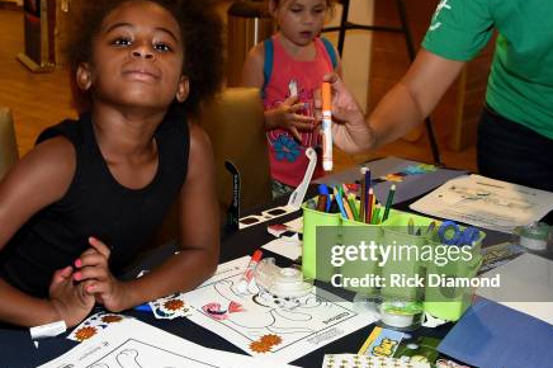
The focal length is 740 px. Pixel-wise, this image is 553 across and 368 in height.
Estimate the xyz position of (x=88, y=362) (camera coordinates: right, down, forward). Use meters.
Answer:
(-0.24, 0.22, 0.92)

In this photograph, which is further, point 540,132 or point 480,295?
point 540,132

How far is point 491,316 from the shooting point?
1.09 meters

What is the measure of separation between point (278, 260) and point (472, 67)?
11.2 feet

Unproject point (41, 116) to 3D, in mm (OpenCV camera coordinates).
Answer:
(-1512, -436, 4720)

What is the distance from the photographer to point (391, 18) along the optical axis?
175 inches

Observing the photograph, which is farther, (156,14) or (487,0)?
(487,0)

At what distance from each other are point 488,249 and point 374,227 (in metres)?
0.31

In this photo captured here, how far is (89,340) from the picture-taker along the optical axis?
0.98 meters

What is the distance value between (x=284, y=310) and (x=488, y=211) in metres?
0.61

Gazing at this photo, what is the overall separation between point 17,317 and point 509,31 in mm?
1145

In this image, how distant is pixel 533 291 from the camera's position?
3.84 feet

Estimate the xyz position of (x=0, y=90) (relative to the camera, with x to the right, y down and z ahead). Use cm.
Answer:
(-204, -69, 542)

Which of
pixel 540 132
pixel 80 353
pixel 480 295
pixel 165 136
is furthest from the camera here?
pixel 540 132

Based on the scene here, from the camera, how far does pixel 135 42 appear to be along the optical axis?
4.06 ft

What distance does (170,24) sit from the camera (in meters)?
1.27

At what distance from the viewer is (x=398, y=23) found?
4397mm

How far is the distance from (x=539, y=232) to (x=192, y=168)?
636 mm

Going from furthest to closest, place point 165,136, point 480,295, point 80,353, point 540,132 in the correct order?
point 540,132 > point 165,136 > point 480,295 > point 80,353

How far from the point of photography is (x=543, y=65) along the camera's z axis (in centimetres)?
163

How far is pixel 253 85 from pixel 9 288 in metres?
1.44

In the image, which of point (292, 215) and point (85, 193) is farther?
point (292, 215)

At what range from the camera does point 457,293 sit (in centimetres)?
106
